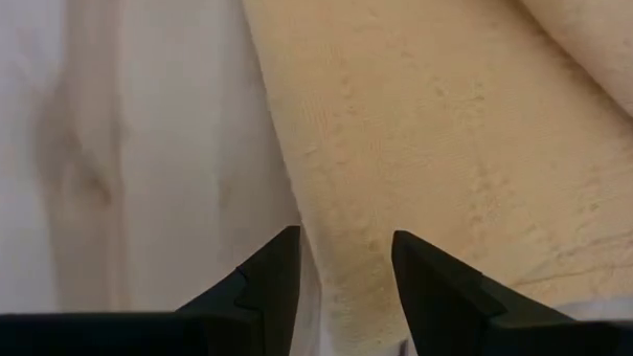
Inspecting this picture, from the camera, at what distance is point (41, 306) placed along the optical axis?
13.8cm

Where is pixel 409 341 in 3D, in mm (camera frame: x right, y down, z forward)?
(41, 72, 148)

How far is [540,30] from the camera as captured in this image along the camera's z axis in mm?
150

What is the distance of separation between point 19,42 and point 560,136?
0.748 ft

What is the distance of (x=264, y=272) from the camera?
0.238ft

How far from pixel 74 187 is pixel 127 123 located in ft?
0.111

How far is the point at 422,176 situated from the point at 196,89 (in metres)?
0.101

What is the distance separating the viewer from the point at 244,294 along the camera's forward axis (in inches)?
2.47

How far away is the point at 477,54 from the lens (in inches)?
5.83

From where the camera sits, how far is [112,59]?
0.136m

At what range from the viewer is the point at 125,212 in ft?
0.456

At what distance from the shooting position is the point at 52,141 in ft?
0.444

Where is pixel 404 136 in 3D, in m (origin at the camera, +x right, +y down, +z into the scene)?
(0.037, -0.017, 0.144)

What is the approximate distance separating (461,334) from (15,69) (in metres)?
0.177

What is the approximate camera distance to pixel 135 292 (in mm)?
141

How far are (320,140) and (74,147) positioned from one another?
9.9 cm

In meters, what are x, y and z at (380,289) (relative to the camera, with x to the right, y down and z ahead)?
(0.027, 0.047, 0.142)

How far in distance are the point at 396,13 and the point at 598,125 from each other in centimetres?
10.4
